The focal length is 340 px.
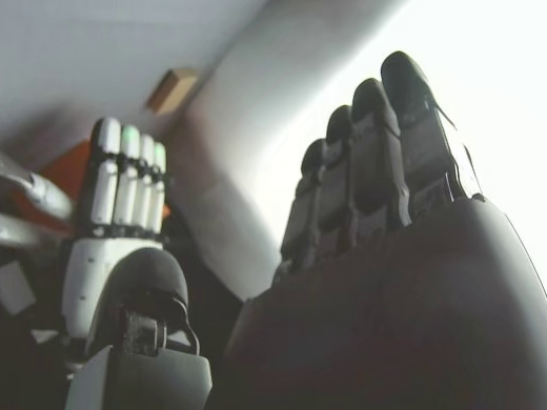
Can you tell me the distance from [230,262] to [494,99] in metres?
0.438

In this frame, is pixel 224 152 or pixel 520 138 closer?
pixel 520 138

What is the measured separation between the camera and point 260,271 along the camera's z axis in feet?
1.839

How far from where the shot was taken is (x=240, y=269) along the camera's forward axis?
1.902ft

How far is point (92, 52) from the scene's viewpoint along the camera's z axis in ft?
0.888

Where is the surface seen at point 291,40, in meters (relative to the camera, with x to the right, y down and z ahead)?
(0.020, -0.177, 0.371)

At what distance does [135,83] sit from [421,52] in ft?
0.911

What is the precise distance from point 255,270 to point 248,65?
1.020ft

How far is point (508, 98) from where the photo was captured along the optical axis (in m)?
0.310

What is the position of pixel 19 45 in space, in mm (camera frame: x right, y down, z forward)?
(-155, -98, 226)

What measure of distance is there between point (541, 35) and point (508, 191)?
15.4 cm

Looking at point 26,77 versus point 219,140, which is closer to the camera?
point 26,77

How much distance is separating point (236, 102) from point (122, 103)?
0.129 meters

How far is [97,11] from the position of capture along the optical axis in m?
0.239

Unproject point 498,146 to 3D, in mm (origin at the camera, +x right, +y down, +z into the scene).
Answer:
(230, -60, 333)

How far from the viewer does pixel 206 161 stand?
506 millimetres

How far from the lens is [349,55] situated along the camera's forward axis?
355mm

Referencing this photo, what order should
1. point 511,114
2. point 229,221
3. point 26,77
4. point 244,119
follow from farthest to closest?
1. point 229,221
2. point 244,119
3. point 511,114
4. point 26,77

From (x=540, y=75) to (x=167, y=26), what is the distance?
332mm

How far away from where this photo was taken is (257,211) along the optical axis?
0.510 m

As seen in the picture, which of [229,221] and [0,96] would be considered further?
[229,221]

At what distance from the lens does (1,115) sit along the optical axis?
10.70 inches

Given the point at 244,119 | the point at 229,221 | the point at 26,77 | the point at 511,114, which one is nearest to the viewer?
the point at 26,77
